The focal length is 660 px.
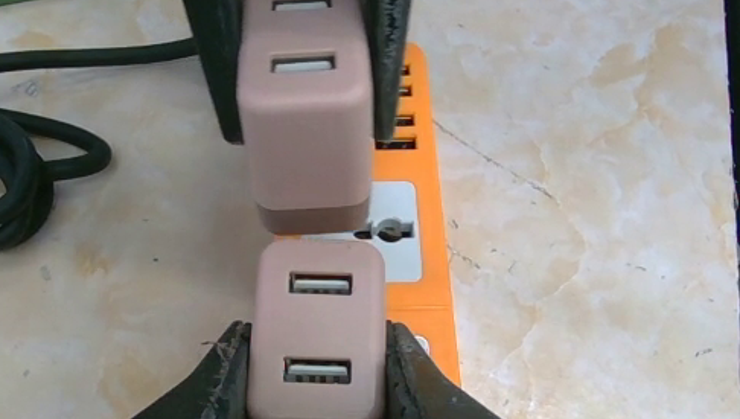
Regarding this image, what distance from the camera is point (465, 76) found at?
10.53 inches

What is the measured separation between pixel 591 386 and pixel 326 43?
0.131 m

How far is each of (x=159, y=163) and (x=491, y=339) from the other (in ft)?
0.431

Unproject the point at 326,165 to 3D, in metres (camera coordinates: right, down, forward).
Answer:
(-0.009, -0.009, 0.135)

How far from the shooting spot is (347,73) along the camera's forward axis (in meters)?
0.127

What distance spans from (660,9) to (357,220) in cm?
21.0

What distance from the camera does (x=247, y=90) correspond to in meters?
0.124

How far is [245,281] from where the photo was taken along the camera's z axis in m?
0.211

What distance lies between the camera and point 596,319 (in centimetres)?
21.0

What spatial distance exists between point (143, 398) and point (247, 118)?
0.106 metres

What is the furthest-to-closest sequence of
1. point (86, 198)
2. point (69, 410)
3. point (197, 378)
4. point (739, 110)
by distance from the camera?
point (739, 110) → point (86, 198) → point (69, 410) → point (197, 378)

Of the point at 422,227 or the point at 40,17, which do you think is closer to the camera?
the point at 422,227

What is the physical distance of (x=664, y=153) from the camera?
25.0cm

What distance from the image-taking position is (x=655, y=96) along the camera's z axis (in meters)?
0.265

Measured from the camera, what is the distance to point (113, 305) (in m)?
0.204

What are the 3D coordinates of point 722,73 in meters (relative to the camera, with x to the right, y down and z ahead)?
(0.138, -0.053, 0.274)

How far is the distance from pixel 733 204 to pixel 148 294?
0.663 ft

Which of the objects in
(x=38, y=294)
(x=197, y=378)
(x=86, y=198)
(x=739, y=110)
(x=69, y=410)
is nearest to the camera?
(x=197, y=378)

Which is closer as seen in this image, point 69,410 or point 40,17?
point 69,410

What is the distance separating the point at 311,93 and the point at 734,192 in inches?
7.18

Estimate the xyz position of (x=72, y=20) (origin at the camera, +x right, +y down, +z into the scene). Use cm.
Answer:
(-12.8, -8.1, 27.7)

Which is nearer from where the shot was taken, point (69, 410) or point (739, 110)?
point (69, 410)

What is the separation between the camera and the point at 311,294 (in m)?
0.127
